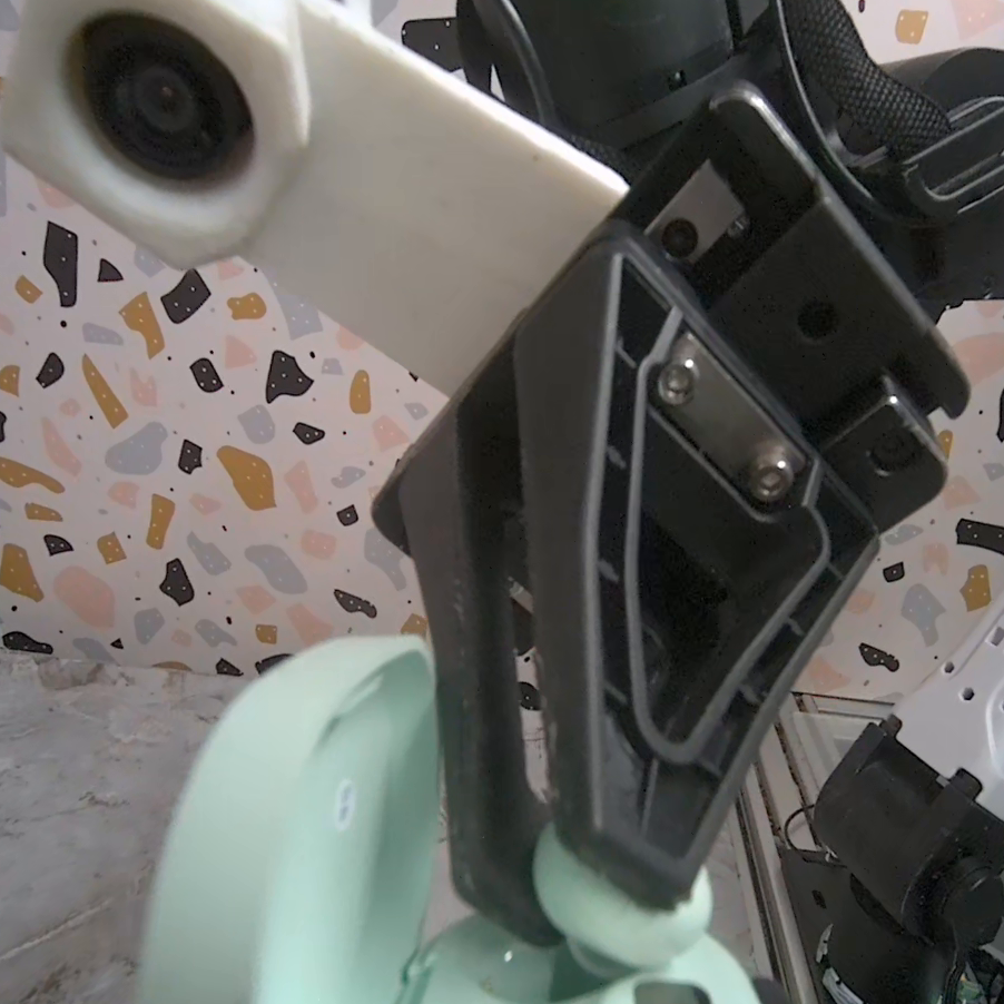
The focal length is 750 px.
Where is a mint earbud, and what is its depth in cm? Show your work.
Position in the image: (648, 934)
Edge pixels: (534, 886), (703, 935)
Size in pixels = √((703 - 534)² + (935 - 886)²) = 176 px
True size ≈ 1.9 cm
Distance from the camera = focal length · true size / size in pixels = 750 · 1.9 / 176 = 8.1 cm
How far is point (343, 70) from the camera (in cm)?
10.4
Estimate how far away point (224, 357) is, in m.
0.619
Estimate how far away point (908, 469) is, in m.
0.123
